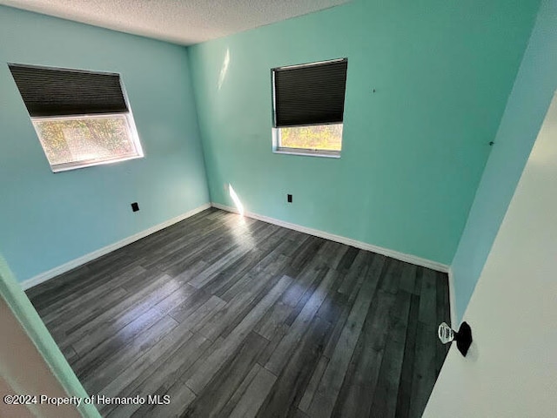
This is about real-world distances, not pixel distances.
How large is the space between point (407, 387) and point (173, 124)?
349cm

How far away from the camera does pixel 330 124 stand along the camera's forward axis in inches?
91.3

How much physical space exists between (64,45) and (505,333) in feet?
10.9

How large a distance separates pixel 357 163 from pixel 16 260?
333 cm

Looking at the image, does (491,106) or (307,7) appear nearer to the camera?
(491,106)

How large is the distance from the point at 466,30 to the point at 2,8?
339 centimetres

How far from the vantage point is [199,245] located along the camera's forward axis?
2701 millimetres

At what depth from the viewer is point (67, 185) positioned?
2.21 metres

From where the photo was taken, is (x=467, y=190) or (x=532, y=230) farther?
(x=467, y=190)

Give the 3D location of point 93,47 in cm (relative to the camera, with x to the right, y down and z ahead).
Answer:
(-180, -158, 215)

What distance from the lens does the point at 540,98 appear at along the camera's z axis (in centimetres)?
106

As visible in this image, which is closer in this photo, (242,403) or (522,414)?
(522,414)

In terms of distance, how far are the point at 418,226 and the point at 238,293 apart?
181 cm

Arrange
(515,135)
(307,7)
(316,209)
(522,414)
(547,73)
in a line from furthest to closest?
(316,209)
(307,7)
(515,135)
(547,73)
(522,414)

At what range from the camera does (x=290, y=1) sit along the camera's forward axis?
1.74 metres

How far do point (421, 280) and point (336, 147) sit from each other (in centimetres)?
154

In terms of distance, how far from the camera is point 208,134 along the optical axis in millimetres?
3242

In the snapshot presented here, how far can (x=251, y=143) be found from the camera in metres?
2.87

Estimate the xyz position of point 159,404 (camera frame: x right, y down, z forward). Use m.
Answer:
(-0.66, 1.08, 1.22)

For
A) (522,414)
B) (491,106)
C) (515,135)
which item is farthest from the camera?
(491,106)

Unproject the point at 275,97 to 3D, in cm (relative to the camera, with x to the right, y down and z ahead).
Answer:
(-3, -127, 251)

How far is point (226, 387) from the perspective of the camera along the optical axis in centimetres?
129

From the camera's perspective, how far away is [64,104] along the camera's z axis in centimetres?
210
